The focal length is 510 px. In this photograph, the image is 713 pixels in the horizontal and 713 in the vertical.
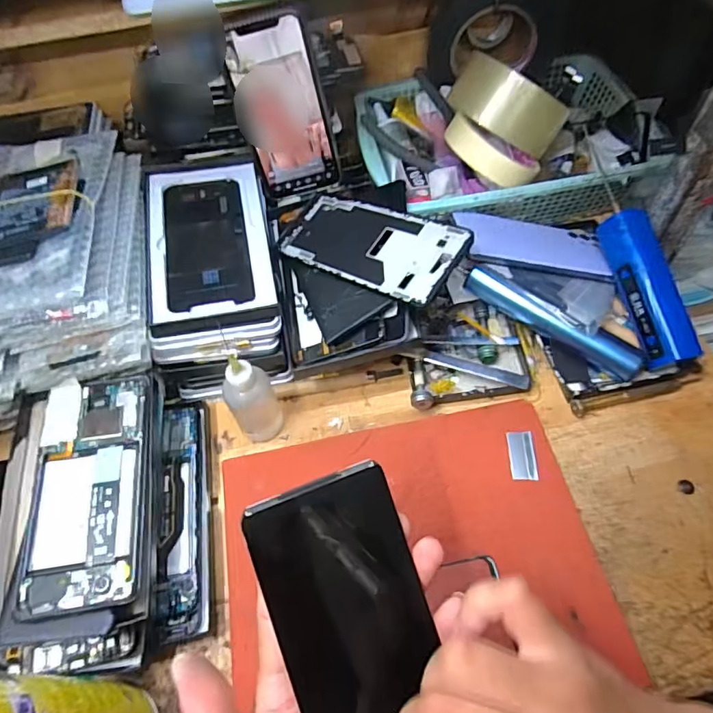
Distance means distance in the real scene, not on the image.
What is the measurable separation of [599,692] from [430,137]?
1.612 feet

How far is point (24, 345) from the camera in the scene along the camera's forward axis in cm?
36.4

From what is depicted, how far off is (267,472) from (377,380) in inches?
4.73

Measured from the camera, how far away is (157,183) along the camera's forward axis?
1.474ft

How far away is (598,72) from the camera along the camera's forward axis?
529mm

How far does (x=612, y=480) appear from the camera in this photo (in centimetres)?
38.3

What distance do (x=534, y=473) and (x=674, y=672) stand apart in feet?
0.466

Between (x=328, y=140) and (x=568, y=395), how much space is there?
0.995 feet

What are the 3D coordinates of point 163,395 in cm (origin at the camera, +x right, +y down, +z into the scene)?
(-15.4, 3.1, 41.0)

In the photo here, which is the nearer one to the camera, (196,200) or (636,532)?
(636,532)

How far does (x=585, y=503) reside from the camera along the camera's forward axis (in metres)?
0.376

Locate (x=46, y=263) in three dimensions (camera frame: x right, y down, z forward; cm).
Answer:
(-21.1, -6.3, 34.9)

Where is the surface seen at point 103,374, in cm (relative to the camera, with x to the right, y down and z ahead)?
(-18.5, 1.3, 37.5)

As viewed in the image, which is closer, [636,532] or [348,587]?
[348,587]

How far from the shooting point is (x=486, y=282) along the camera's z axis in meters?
0.431

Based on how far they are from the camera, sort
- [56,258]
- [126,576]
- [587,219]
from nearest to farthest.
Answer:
[126,576], [56,258], [587,219]

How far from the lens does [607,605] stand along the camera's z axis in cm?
33.5

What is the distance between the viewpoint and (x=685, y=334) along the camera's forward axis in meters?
0.397

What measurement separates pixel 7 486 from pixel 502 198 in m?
0.440

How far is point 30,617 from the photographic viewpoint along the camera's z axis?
0.304m

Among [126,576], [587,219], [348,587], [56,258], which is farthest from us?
[587,219]

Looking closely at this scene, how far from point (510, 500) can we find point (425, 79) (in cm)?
41.7
